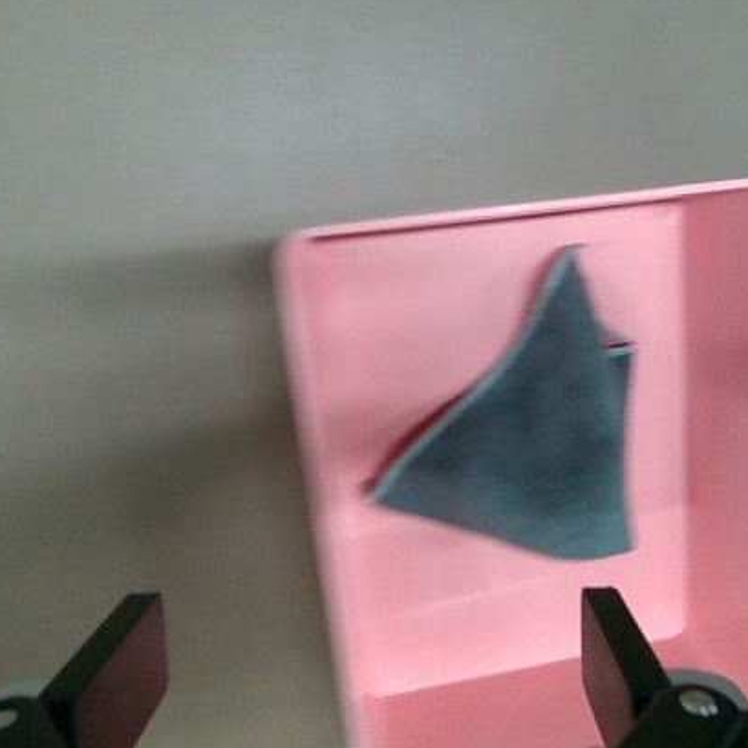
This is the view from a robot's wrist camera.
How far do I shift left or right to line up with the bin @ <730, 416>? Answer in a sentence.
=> The sideways correction needed to align the end effector with the bin @ <730, 416> is 19.0 cm to the right.
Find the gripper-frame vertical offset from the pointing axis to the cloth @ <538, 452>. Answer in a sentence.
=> The gripper's vertical error to the cloth @ <538, 452>, expressed in its own frame, is 3.6 cm down.
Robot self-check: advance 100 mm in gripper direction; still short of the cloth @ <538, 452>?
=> Yes
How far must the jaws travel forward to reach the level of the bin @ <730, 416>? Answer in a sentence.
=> Projected onto the approach axis, the distance from the fingertips to the bin @ <730, 416> comes to 24.1 cm.
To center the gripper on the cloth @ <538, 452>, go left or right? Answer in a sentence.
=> In this image, the cloth @ <538, 452> sits on the gripper's right.
